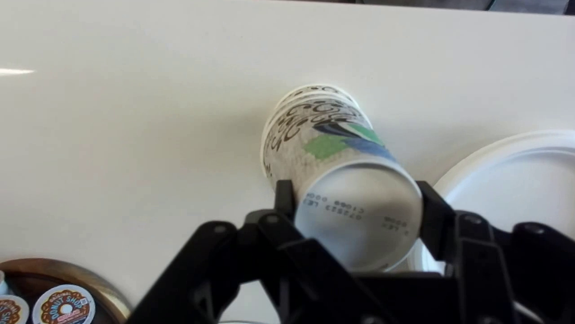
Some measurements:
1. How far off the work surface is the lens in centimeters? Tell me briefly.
The camera is at 29.6 centimeters.
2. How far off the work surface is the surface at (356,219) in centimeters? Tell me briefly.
It's 16.2 centimeters up.
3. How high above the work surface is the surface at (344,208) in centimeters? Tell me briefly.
Its height is 16.2 centimeters.
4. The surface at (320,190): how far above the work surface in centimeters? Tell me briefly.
Its height is 16.3 centimeters.
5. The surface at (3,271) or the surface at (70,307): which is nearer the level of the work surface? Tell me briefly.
It's the surface at (3,271).
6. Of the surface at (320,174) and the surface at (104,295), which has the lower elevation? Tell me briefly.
The surface at (104,295) is lower.
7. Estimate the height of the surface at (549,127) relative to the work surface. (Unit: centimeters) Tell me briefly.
It's 0.0 centimeters up.
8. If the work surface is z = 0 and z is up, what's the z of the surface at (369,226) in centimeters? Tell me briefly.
Its height is 16.2 centimeters.
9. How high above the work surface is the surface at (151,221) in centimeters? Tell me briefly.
Its height is 0.0 centimeters.
